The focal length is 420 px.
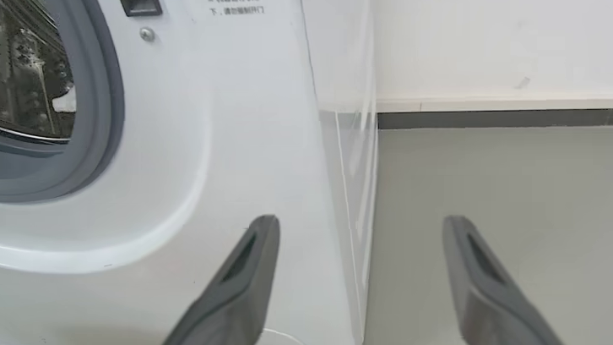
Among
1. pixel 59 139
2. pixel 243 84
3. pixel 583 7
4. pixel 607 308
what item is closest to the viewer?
pixel 243 84

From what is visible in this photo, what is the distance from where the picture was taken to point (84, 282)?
447mm

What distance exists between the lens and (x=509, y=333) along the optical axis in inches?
2.83

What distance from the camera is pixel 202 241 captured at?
0.37 meters

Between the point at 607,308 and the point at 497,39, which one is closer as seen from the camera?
the point at 607,308

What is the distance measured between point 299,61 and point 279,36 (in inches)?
0.68

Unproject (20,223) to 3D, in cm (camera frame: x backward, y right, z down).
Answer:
(-43.5, -28.2, 5.1)

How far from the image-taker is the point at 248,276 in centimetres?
9.0

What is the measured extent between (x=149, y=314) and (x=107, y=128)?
242 mm

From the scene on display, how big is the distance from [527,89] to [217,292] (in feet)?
2.92

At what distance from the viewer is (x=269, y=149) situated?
28.9 cm

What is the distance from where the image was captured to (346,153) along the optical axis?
383 millimetres

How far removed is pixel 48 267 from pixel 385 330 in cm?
41.4

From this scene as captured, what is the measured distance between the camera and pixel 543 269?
0.60 m

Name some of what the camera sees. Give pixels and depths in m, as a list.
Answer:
- dark skirting [543,117]: 0.844 m

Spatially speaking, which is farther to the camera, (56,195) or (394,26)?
(394,26)

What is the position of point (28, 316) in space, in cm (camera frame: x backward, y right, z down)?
(-53.1, -34.2, 17.8)

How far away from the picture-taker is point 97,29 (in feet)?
0.92
